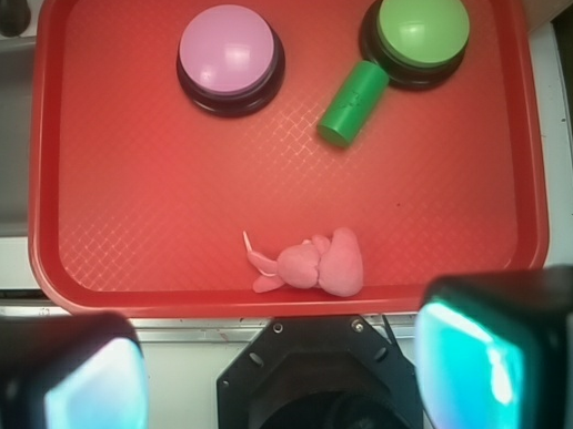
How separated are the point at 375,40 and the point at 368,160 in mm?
95

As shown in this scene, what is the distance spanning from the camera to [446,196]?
0.300 meters

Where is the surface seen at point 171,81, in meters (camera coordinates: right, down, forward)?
(-0.096, -0.111, 0.299)

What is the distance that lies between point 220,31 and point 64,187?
0.585ft

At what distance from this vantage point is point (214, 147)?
0.297 metres

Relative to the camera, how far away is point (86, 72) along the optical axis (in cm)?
29.8

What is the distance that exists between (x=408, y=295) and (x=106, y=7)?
351mm

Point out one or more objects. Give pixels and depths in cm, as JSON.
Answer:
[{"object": "green button", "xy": [424, 23], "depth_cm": 26.8}]

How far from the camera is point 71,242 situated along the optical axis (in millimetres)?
291

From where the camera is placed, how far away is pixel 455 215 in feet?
0.983

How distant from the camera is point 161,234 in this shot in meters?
0.293

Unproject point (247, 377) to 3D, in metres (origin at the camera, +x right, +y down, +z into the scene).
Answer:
(-0.030, 0.125, 0.279)

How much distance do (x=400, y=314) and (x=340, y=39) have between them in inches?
9.14

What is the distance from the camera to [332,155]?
0.981ft

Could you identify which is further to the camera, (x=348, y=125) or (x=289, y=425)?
(x=348, y=125)

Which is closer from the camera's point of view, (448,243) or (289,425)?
(289,425)

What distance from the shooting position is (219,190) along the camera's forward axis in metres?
0.296
